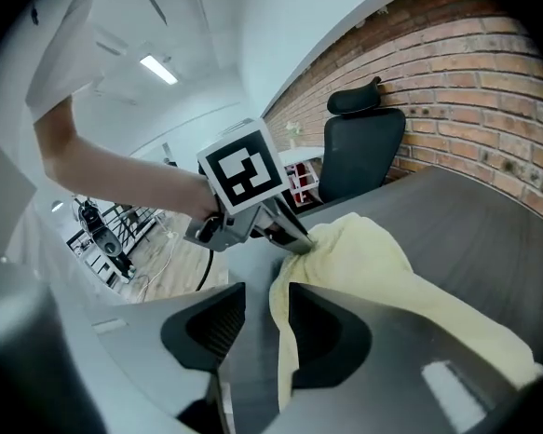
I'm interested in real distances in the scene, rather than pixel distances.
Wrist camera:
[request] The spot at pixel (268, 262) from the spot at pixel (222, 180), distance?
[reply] 18.5 centimeters.
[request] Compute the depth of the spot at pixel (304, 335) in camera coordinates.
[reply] 8.4 centimeters.
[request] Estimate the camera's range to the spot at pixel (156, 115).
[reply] 254.3 centimeters.
